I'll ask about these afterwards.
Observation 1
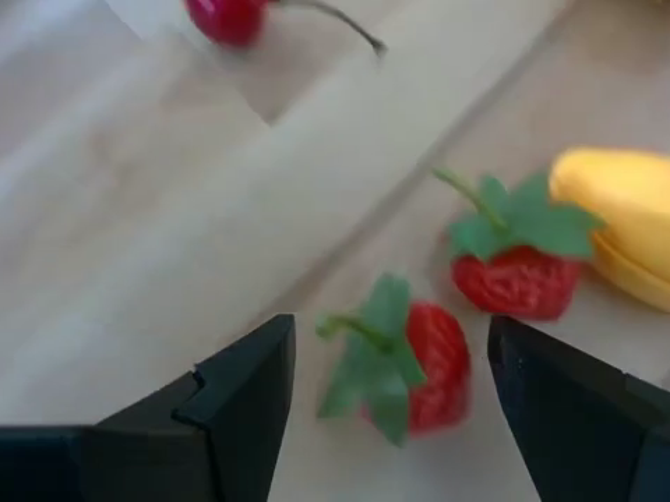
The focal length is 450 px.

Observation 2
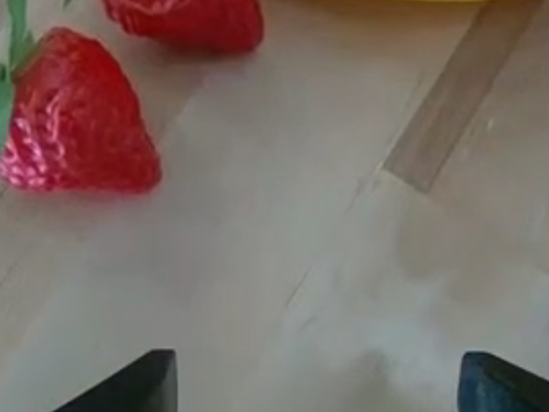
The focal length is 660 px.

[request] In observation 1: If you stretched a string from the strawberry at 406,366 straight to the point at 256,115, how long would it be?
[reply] Best guess: 81 mm.
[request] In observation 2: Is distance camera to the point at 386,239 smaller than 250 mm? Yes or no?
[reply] yes
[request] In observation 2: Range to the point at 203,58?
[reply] 150 mm, roughly.
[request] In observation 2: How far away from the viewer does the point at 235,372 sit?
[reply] Maybe 135 mm.
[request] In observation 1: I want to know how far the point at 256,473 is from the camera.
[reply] 77 mm, roughly.
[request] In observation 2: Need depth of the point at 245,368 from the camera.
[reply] The camera is 136 mm from the point at 245,368.
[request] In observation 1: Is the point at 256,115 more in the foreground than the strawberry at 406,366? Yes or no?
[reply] no
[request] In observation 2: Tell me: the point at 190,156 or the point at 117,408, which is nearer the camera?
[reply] The nearer one is the point at 117,408.
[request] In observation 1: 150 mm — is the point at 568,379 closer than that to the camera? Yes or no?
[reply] yes
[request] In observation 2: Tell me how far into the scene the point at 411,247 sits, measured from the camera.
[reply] Roughly 144 mm.
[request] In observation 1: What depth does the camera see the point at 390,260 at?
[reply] Maybe 127 mm.
